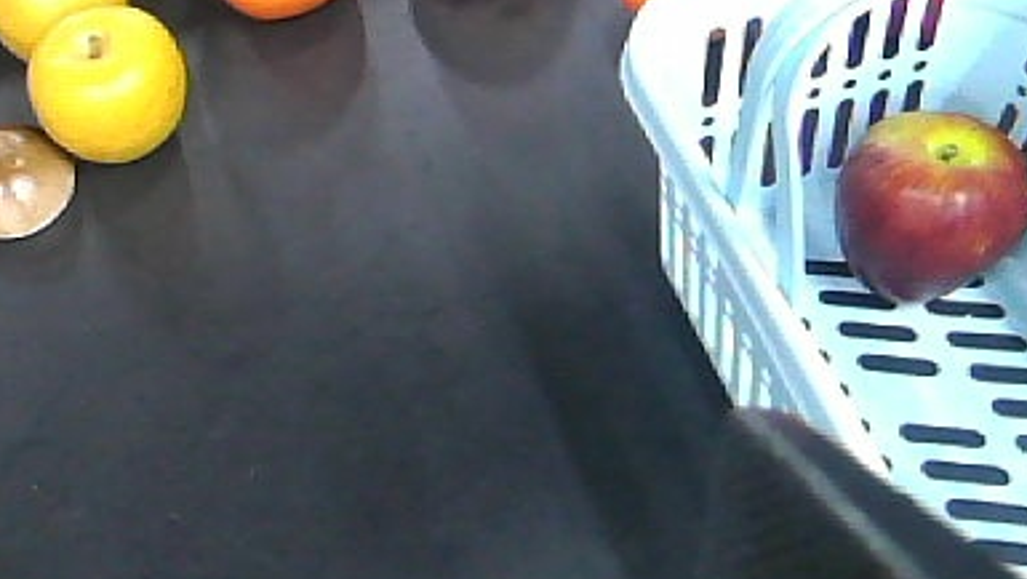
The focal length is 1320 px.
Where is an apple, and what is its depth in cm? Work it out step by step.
Position in the image: (934, 188)
Edge pixels: (856, 272), (995, 132)
Apparent span = sqrt((995 - 856)^2 + (272 - 132)^2) = 197 px
Physical span: about 7.9 cm
Distance from the camera = focal length * physical span / apparent span = 1320 * 7.9 / 197 = 52.9 cm
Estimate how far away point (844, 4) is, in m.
0.40
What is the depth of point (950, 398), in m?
0.56
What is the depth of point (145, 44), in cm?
66.9
